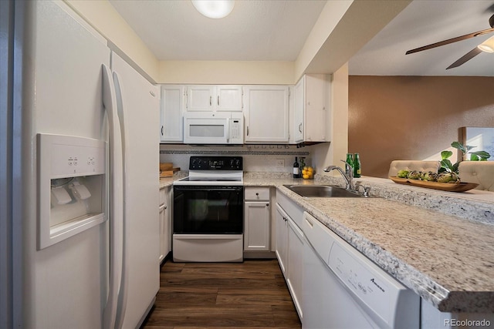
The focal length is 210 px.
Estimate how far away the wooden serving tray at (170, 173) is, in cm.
270.0
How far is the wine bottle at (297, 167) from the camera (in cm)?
275.8
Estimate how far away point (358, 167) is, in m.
1.93
